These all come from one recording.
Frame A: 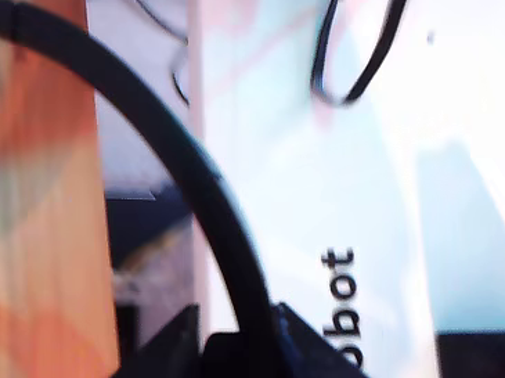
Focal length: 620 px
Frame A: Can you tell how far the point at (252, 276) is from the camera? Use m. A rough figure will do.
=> 0.10
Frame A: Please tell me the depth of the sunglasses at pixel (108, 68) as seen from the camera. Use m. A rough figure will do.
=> 0.10
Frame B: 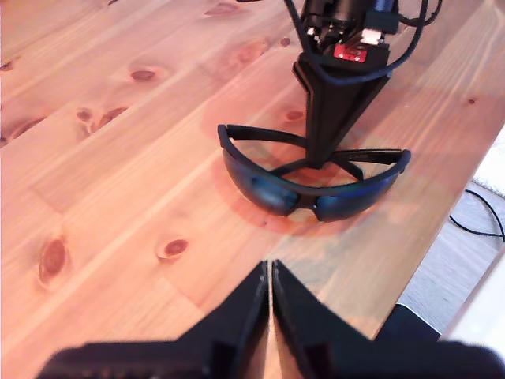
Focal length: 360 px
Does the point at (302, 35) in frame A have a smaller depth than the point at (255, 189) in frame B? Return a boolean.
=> False
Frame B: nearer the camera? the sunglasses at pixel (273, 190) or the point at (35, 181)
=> sunglasses at pixel (273, 190)
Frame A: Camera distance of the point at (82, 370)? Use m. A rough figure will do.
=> 0.27
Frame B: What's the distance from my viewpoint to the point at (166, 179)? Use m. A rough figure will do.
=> 0.29
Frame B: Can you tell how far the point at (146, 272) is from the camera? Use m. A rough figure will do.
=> 0.25
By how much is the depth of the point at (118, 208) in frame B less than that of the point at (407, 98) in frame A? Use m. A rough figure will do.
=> 0.11
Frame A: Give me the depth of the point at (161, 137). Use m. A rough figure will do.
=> 0.10
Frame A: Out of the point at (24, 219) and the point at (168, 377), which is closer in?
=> point at (168, 377)
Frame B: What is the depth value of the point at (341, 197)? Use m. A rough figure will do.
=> 0.23
